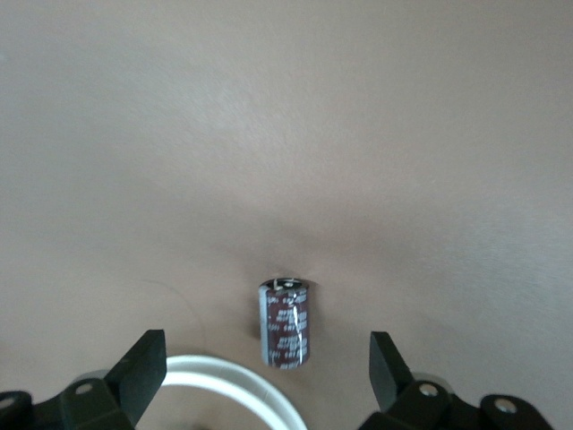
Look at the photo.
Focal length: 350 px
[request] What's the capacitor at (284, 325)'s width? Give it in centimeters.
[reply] about 2.8 centimeters
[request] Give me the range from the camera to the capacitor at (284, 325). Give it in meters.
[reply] about 0.198 meters
